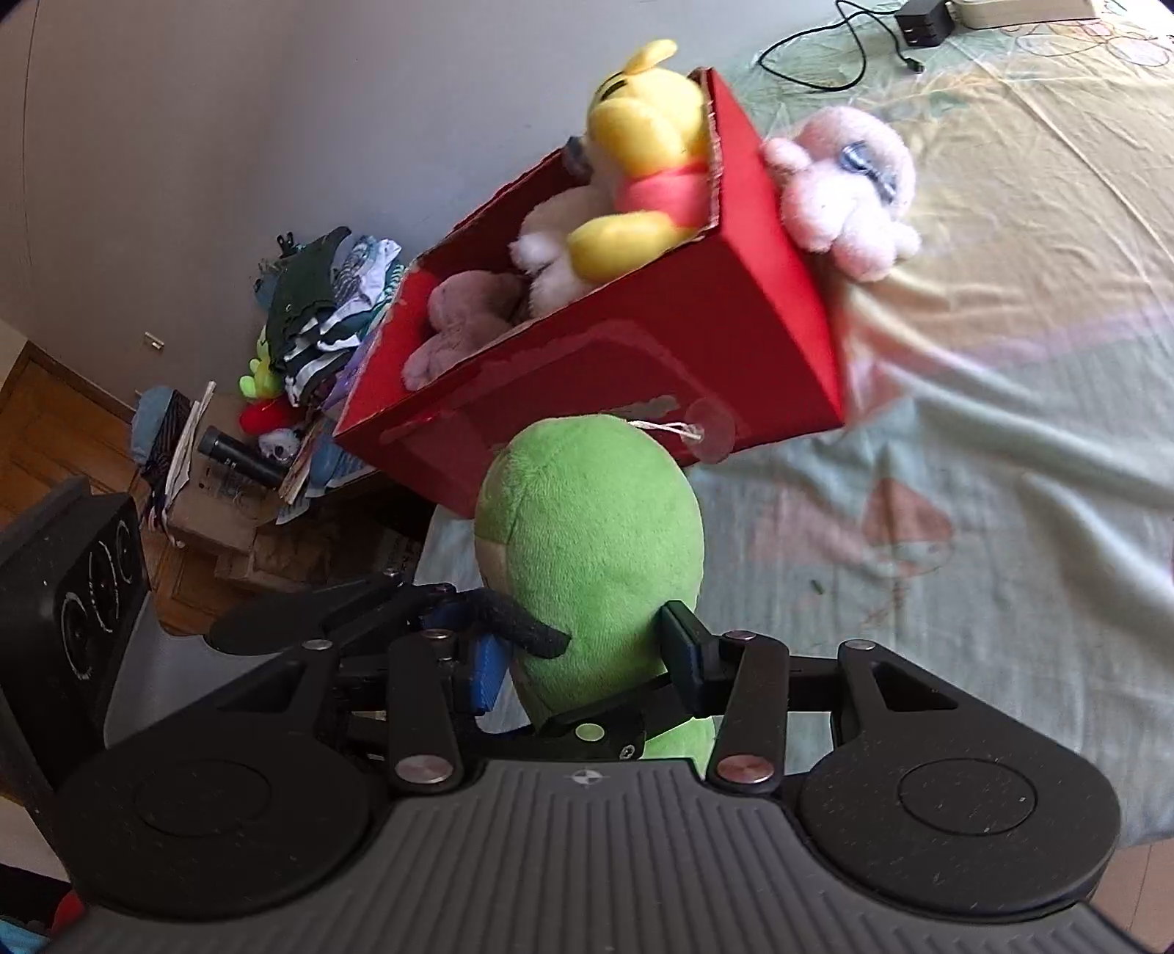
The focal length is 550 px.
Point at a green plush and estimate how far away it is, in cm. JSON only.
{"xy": [591, 566], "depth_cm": 13.6}
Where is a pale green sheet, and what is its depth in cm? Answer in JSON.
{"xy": [990, 382], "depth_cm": 20.3}
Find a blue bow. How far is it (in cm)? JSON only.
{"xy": [856, 158], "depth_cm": 24.2}
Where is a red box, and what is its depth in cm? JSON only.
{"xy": [660, 346], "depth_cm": 22.3}
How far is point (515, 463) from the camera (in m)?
0.150
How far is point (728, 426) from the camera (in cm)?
26.7
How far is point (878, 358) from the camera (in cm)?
25.1
